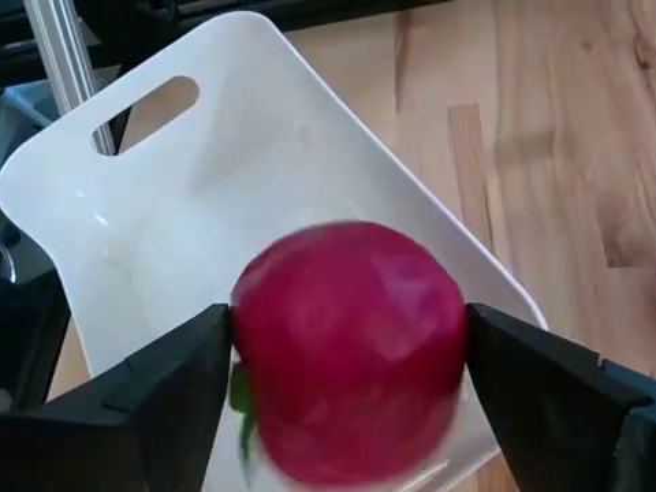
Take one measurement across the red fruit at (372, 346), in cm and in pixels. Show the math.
True size ≈ 4.8 cm
Edges: (249, 380), (464, 322)
Size in the image = √((464 - 249)² + (380 - 322)²) = 223 px
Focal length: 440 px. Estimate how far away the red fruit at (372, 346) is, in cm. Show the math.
Distance = focal length × true size / size in the image = 440 × 4.8 / 223 = 9.5 cm
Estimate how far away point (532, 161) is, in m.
0.21
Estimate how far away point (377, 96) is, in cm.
25.8
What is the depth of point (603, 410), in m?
0.06
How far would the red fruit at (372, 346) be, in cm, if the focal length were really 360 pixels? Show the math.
Distance = focal length × true size / size in the image = 360 × 4.8 / 223 = 7.7 cm
